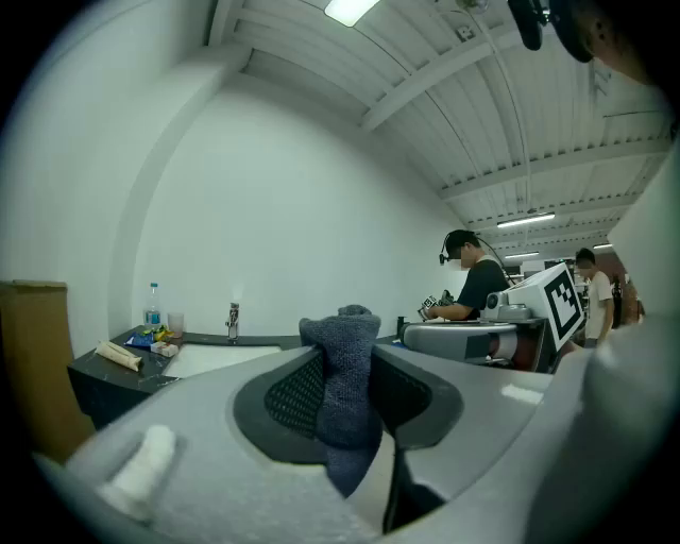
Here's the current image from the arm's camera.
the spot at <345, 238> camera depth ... 43 in
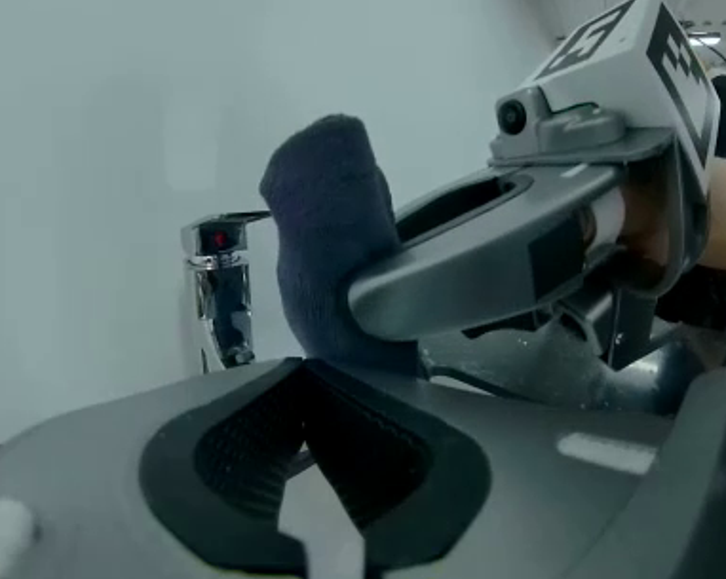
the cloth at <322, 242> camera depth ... 3 in
